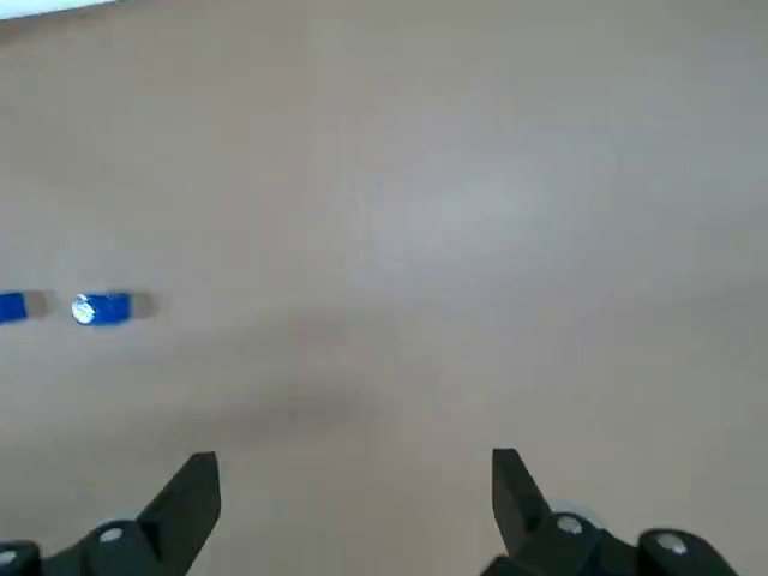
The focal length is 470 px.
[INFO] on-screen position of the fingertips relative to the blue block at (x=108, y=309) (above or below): Below.
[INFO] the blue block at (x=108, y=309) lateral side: Left.
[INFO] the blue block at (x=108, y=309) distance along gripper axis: 30.3 cm.
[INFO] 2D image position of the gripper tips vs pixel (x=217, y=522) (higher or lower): Higher.
